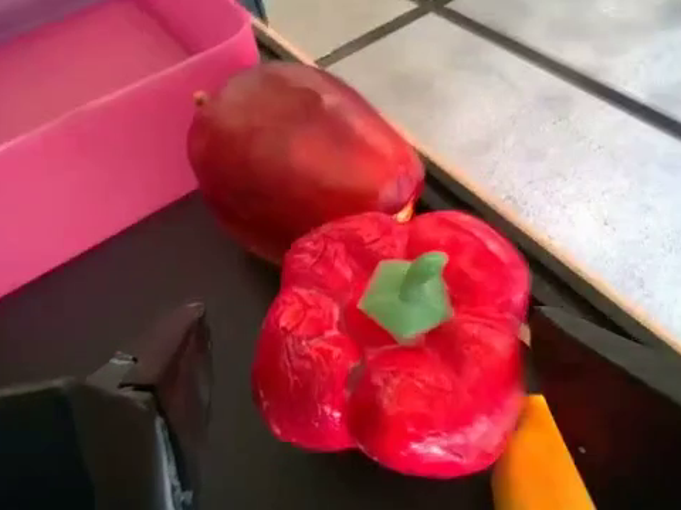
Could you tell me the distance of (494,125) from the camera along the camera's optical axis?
141.6cm

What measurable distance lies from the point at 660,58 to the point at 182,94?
1.827 meters

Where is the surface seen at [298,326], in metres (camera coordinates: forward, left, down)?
(0.109, 0.010, 0.017)

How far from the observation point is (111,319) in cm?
19.9

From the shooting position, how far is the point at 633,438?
0.069 metres

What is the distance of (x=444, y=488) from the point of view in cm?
14.6

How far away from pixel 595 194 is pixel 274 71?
1.264 metres

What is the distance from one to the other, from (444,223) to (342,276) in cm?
2.9

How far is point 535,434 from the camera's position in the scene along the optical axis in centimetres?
12.0

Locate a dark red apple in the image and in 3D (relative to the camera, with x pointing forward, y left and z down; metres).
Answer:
[300,153], at (0.159, 0.014, -0.035)

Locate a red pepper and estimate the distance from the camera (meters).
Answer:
(395, 339), 0.103 meters

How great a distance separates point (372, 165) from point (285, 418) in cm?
9.1

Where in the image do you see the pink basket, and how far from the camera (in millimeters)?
(63,213), 201 millimeters

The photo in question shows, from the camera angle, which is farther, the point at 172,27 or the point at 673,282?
the point at 673,282

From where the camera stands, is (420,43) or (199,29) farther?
(420,43)

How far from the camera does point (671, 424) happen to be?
0.202 ft

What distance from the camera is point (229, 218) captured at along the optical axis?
18.1cm

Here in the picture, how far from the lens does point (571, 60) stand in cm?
155.5

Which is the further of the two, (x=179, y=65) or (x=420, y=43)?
(x=420, y=43)

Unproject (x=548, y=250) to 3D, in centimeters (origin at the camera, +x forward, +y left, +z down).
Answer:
(16.9, -7.7, -0.2)
